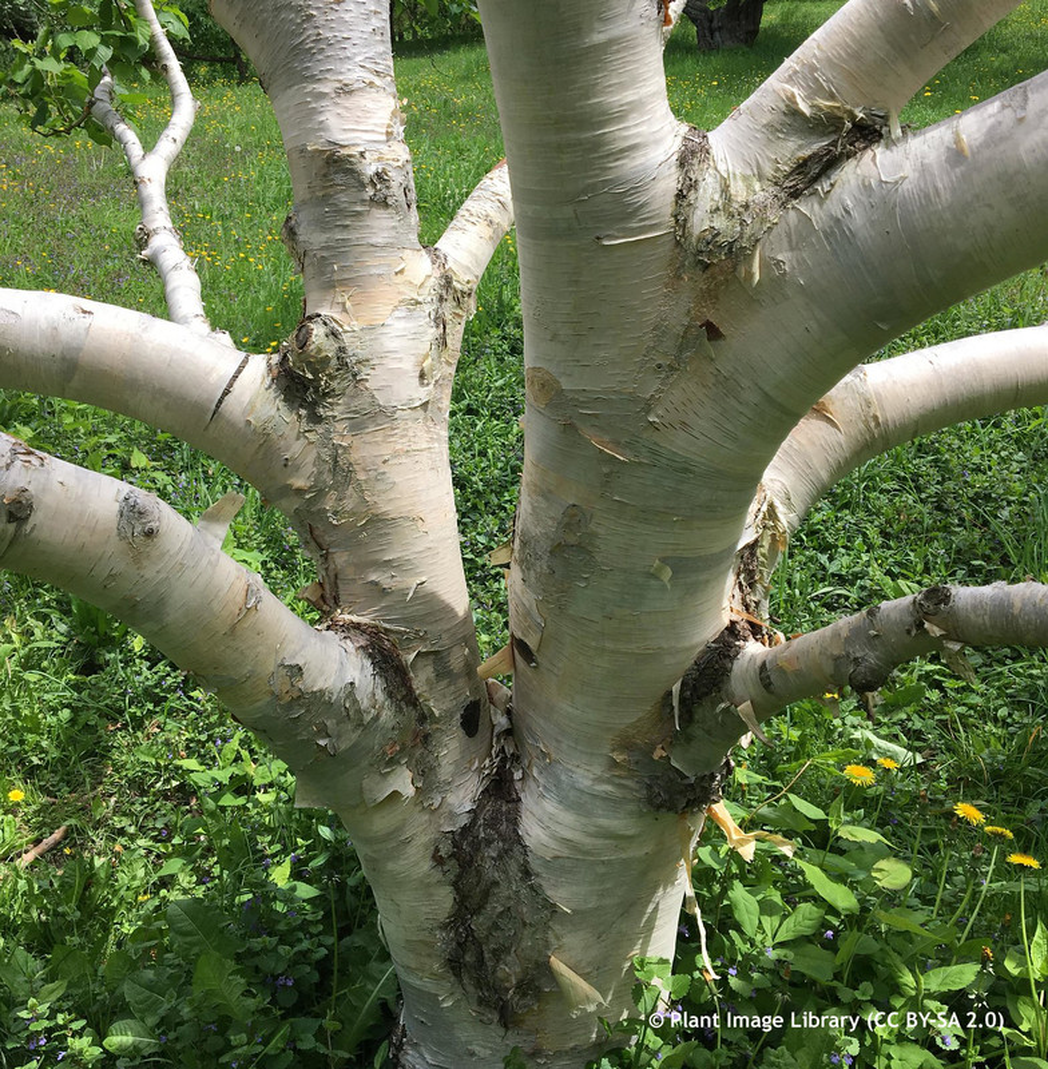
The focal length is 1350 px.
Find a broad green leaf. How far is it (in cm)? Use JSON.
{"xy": [198, 928], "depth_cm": 154.4}
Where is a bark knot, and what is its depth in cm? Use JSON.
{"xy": [496, 906], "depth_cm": 133.3}
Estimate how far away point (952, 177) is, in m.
0.937
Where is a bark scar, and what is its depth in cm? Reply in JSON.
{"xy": [229, 386], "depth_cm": 121.4}
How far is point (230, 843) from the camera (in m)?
1.735
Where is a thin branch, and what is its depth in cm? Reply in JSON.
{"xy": [479, 227], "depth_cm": 144.0}
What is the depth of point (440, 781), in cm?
131.3
